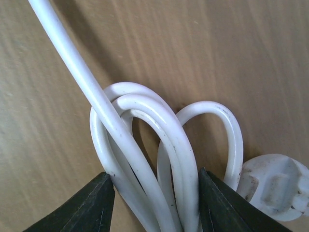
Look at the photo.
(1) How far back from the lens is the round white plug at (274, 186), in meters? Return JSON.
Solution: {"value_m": 0.106}
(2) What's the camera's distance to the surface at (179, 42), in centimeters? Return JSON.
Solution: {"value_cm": 10.1}
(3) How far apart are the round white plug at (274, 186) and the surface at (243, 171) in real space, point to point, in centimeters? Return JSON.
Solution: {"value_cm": 1.8}
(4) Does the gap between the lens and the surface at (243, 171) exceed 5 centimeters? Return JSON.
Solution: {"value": true}
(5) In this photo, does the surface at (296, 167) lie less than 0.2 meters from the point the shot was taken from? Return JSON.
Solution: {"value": true}
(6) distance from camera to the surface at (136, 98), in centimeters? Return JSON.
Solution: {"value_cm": 8.4}
